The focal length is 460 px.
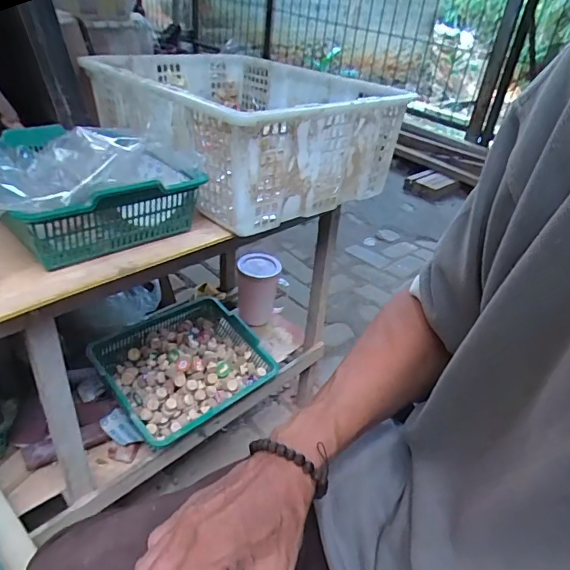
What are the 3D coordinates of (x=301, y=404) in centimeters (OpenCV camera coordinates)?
(4.2, 29.6, 114.1)

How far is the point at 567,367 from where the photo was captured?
0.731ft

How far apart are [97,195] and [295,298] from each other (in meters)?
1.067

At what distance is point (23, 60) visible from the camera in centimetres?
78.4

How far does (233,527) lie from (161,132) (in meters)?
0.529

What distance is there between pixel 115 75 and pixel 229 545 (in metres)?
0.692

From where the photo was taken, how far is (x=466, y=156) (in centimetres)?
255.2

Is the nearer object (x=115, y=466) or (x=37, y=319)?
(x=37, y=319)

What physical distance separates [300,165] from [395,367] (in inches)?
13.81

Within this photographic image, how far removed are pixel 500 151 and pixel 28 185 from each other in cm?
57.9

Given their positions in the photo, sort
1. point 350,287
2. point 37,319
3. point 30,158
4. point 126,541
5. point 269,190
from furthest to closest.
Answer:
point 350,287 → point 30,158 → point 269,190 → point 37,319 → point 126,541

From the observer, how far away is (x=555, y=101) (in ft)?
0.815

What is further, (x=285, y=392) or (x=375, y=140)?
(x=285, y=392)

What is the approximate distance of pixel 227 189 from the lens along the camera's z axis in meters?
0.616

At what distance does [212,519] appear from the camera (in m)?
0.288

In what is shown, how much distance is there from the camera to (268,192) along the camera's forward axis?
0.594 metres

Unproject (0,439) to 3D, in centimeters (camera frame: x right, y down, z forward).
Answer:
(-43.9, 23.8, 70.9)

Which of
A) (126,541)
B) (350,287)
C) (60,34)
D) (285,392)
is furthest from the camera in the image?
(350,287)

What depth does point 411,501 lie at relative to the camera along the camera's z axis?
342 mm

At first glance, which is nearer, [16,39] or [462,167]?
[16,39]

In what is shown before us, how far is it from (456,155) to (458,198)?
244mm

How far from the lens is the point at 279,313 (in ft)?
3.656

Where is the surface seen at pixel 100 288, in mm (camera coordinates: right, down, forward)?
(-207, 4, 516)
